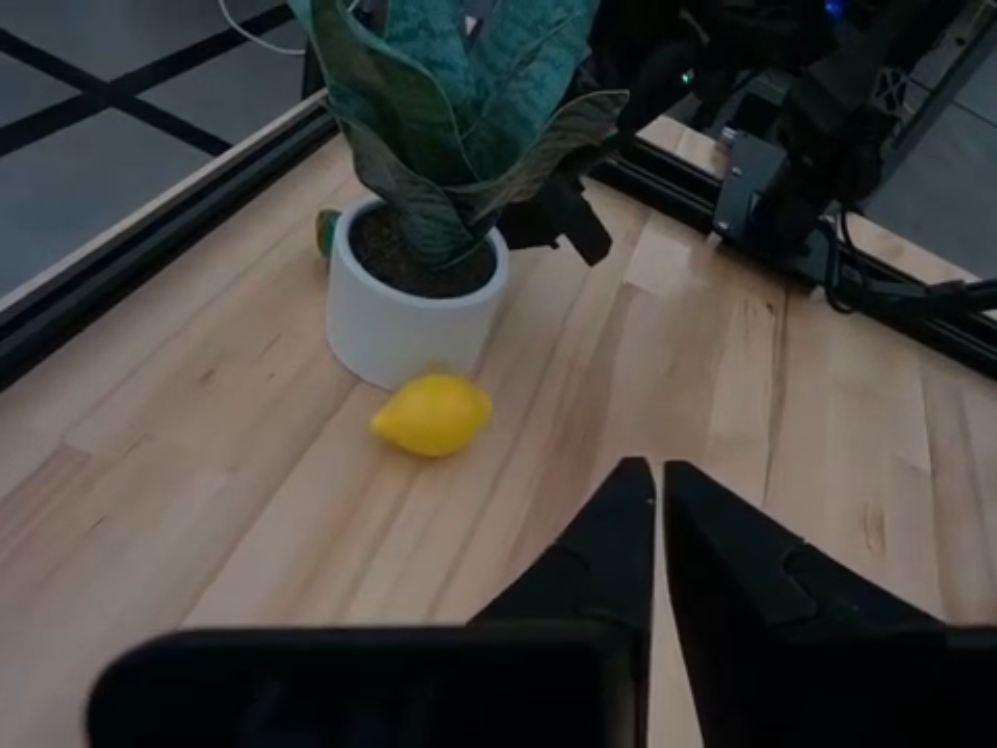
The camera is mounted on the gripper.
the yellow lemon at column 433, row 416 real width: 46 millimetres
